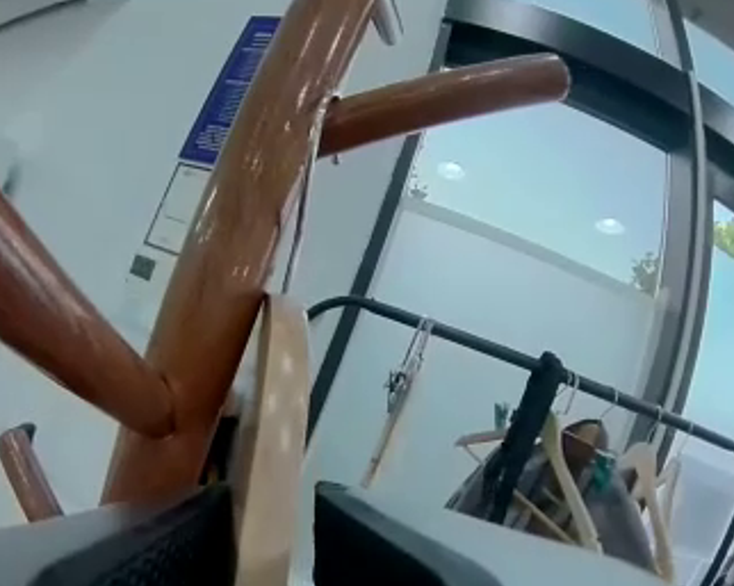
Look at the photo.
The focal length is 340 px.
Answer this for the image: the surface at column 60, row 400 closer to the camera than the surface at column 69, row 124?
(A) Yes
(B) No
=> A
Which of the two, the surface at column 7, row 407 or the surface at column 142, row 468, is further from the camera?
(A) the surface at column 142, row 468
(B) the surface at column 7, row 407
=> B
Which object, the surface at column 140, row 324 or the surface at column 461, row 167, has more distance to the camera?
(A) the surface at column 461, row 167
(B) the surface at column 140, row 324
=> A
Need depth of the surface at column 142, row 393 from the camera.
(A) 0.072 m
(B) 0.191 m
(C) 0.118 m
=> A
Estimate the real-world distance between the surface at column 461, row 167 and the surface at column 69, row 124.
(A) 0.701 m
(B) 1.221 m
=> B
